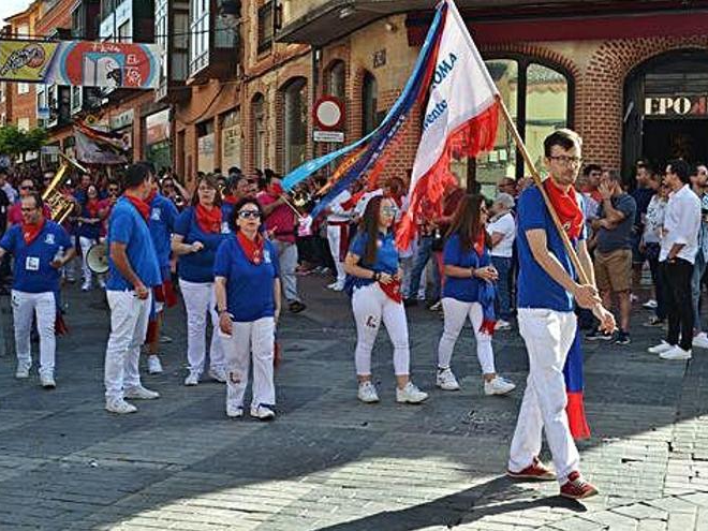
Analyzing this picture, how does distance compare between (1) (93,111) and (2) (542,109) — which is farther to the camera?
(1) (93,111)

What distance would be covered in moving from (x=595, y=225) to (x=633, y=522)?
6822 mm

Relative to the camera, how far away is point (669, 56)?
1787cm

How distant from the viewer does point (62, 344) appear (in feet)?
39.6

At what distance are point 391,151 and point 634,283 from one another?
8.06 m

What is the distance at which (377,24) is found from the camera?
20.0m

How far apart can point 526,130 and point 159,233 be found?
10.0 meters

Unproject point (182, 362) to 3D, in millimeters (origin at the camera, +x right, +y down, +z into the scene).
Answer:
(-1776, 1002, 10885)

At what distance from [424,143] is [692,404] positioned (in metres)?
3.11

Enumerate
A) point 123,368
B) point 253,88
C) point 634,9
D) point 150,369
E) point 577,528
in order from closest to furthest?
point 577,528
point 123,368
point 150,369
point 634,9
point 253,88

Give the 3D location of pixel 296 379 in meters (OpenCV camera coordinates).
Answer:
(-0.53, 1.05, 9.68)

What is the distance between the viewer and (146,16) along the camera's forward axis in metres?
41.1

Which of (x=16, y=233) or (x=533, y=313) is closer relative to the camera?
(x=533, y=313)

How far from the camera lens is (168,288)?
35.8ft

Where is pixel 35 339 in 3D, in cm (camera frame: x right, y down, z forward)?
(-382, 89, 1253)

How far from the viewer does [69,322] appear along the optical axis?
13.9 m

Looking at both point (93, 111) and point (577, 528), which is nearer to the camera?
point (577, 528)

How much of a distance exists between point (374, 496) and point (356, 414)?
2112 millimetres

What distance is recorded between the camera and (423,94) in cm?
767

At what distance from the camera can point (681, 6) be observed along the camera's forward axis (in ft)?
56.7

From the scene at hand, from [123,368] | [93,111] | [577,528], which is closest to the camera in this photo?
[577,528]

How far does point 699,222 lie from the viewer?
1066 cm

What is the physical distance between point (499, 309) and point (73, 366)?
207 inches
